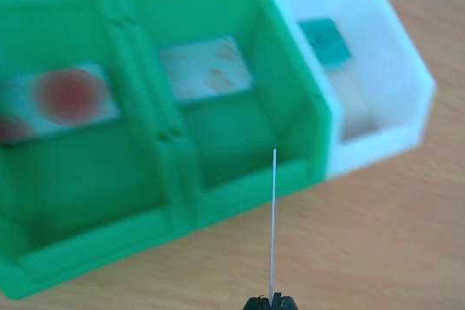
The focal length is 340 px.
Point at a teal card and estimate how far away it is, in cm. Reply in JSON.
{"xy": [327, 40], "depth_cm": 36.9}
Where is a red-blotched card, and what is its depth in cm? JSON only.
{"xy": [57, 98], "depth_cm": 27.2}
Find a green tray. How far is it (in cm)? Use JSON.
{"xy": [245, 190], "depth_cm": 26.3}
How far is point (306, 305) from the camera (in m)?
0.294
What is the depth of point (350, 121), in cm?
36.3
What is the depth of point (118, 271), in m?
0.258
